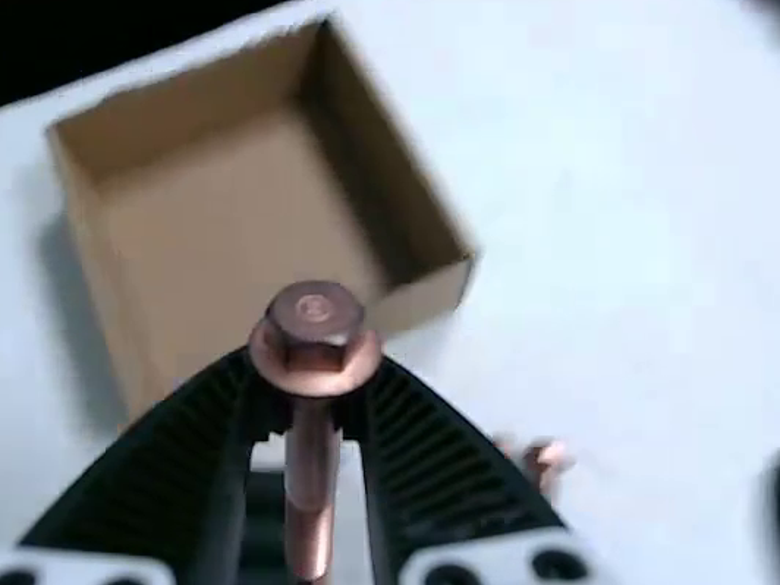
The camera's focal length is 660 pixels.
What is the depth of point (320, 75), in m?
0.412
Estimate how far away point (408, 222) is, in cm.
36.3
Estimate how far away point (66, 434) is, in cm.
32.5
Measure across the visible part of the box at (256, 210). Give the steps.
True size ≈ 17.4 cm
Endpoints: (84, 268), (412, 158)
Size in the image = √((412 - 84)² + (268 - 158)²) = 346 px
